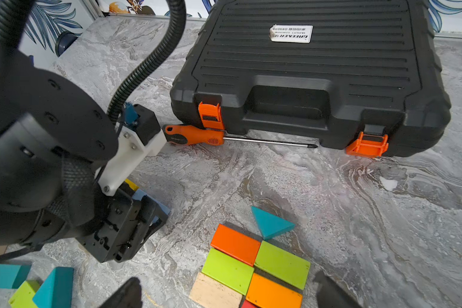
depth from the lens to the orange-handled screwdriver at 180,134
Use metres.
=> About 0.331 metres
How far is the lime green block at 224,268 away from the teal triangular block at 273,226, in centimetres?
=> About 7.8 centimetres
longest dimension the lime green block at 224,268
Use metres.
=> About 0.059 metres
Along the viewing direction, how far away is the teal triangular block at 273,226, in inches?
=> About 9.7 inches
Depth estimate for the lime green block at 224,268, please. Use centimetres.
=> About 24.7 centimetres
